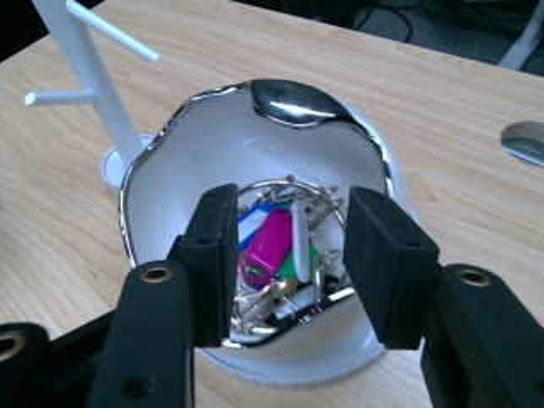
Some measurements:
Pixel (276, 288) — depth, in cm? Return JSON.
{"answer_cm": 19.6}
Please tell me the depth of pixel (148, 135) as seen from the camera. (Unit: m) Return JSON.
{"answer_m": 0.333}
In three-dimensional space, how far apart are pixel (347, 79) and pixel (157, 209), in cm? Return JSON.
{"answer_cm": 23.6}
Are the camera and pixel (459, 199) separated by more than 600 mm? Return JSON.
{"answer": false}
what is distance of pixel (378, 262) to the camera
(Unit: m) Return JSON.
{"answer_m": 0.084}
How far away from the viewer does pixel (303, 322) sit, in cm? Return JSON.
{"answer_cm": 13.2}
